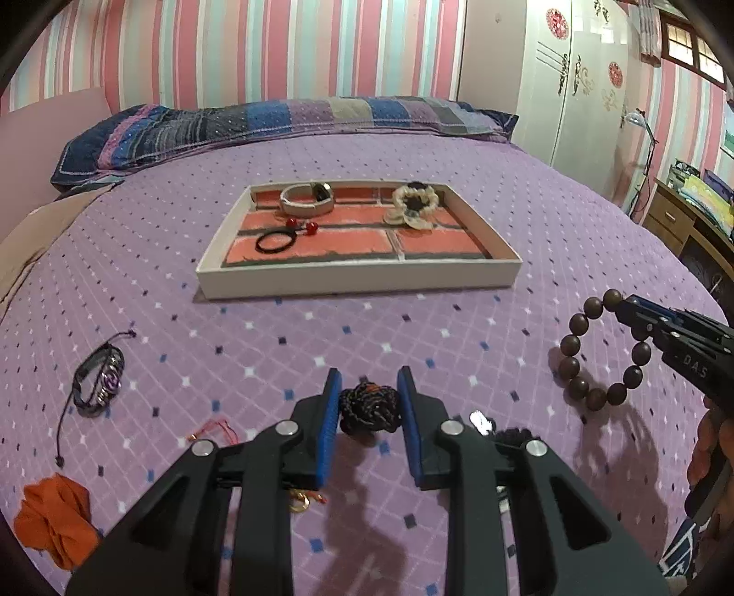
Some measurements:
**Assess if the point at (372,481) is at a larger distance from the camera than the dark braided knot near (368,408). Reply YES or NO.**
YES

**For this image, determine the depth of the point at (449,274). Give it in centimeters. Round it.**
Roughly 27 centimeters

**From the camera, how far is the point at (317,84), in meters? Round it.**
Roughly 1.27 meters

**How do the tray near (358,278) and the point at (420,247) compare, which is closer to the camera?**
The tray near (358,278)

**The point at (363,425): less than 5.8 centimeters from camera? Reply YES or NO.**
NO

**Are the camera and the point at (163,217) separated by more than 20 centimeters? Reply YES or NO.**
YES

